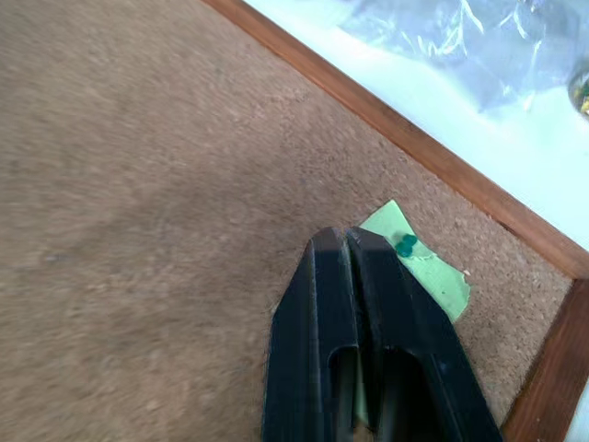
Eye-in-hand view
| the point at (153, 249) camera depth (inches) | 5.6 |
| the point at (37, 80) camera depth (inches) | 6.8 |
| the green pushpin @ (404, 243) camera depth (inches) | 6.4 |
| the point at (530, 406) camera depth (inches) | 5.3 |
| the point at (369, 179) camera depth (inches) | 7.1 |
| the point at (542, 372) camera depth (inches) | 5.6 |
